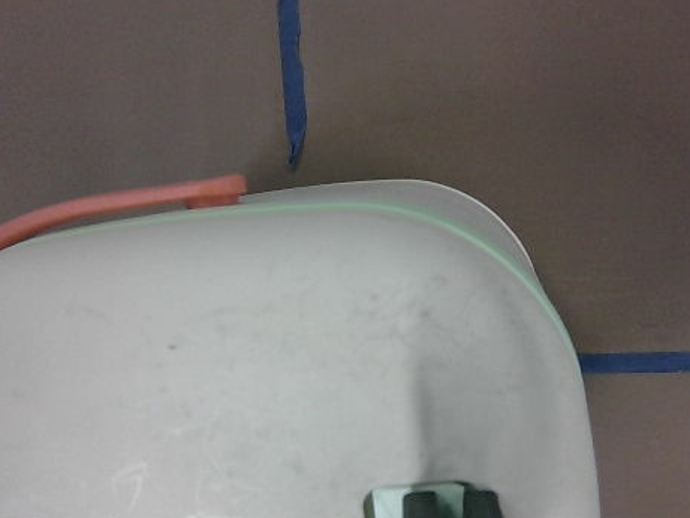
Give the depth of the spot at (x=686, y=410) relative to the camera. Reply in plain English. It's 31.3 cm away.
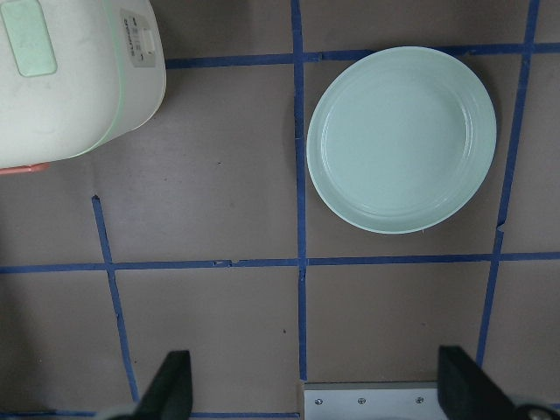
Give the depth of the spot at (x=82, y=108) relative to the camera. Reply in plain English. It's 27.4 cm away.
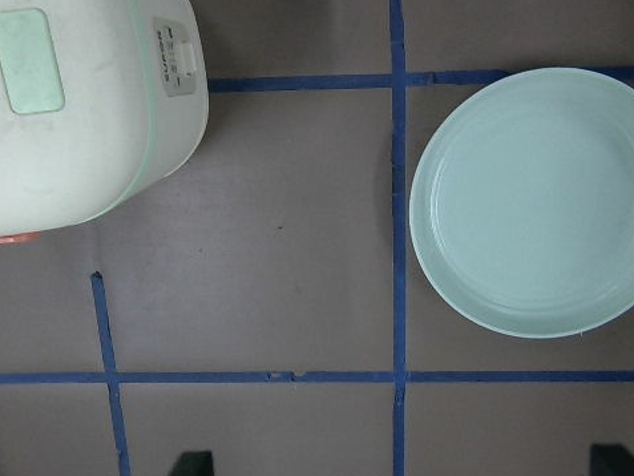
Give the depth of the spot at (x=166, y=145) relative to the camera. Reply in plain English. It's 35.5 cm away.
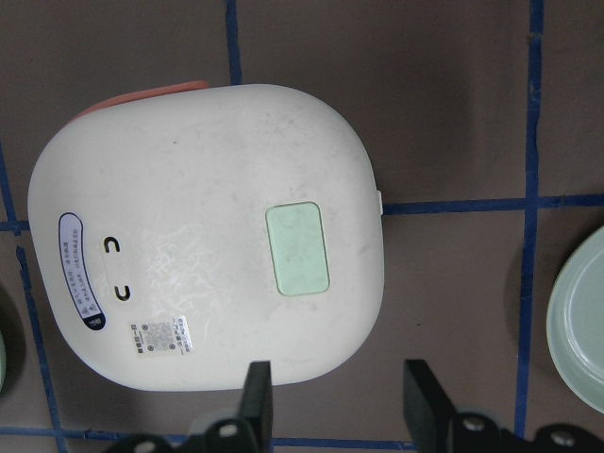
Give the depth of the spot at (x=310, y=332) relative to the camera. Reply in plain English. It's 21.6 cm away.
